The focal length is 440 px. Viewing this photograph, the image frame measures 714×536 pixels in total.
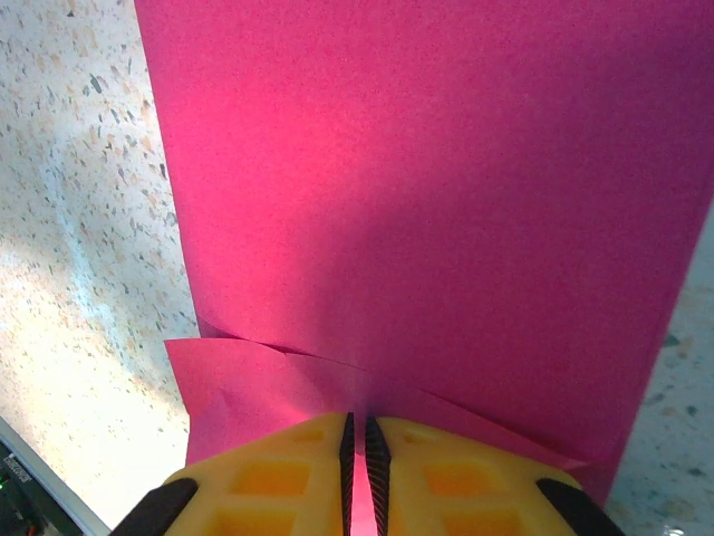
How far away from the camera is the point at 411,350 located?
0.078m

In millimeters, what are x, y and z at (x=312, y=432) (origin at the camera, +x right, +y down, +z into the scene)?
(-8, 29, 79)

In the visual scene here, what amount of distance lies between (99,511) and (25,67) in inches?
10.44

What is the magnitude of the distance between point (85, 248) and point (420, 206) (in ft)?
0.422

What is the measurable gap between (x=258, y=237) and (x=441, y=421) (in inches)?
2.01

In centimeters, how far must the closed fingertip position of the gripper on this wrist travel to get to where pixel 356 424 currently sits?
0.3

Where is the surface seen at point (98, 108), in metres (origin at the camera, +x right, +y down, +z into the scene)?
(-0.067, -0.042, 0.111)

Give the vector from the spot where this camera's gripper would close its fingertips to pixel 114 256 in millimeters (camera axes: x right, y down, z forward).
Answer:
(-78, -40, 42)

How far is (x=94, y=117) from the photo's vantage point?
0.374 feet

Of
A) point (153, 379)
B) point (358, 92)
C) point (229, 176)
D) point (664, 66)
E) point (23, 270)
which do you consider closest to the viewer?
point (664, 66)

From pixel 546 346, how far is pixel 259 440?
5.0cm

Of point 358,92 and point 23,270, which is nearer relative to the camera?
point 358,92

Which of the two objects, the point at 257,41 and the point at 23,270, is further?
the point at 23,270

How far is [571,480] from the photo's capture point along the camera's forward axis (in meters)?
0.062

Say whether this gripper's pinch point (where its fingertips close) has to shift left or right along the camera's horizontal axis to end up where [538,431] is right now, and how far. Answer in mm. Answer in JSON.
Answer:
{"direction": "right", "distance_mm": 27}

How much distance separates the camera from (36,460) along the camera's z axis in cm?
33.9

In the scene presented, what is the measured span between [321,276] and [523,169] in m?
0.042

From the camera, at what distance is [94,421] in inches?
8.28

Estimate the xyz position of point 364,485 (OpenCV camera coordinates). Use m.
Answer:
(0.001, 0.049, 0.100)

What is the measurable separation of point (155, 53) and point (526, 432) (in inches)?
3.97

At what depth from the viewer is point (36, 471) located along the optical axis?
14.00 inches

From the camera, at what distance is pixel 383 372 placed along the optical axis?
84 mm

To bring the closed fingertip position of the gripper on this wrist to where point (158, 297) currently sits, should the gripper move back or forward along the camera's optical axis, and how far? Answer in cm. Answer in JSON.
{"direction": "forward", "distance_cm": 3.5}

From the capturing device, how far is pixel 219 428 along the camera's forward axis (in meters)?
0.124

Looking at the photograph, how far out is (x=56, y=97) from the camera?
0.122 m

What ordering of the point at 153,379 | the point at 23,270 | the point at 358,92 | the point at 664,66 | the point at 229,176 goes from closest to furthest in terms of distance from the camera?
the point at 664,66
the point at 358,92
the point at 229,176
the point at 153,379
the point at 23,270

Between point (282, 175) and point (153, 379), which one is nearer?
point (282, 175)
